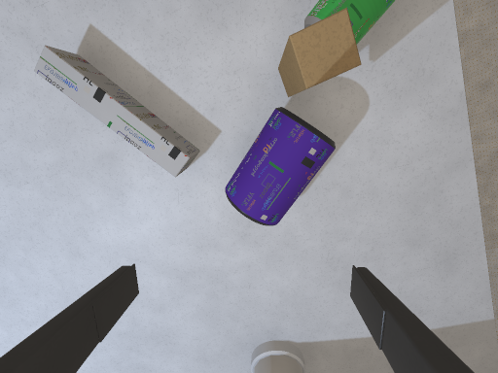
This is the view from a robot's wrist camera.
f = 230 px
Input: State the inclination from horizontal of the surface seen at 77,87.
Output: 0 deg
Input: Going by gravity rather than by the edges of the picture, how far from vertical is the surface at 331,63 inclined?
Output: 90 deg
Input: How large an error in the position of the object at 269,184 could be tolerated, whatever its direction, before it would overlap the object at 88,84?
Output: 0.049 meters
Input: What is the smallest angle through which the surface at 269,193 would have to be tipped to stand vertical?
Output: 87 deg
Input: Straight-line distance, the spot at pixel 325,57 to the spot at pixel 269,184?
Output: 0.115 meters
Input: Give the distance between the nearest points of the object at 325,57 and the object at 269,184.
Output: 0.014 meters
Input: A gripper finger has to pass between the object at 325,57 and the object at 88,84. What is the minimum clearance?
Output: 0.123 meters
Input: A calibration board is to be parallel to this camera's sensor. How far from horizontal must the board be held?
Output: 19 deg
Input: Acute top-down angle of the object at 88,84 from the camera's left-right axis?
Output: 39 deg
